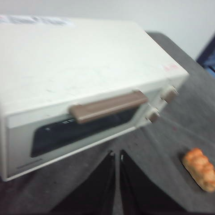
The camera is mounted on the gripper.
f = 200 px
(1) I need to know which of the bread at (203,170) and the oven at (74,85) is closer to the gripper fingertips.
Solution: the oven
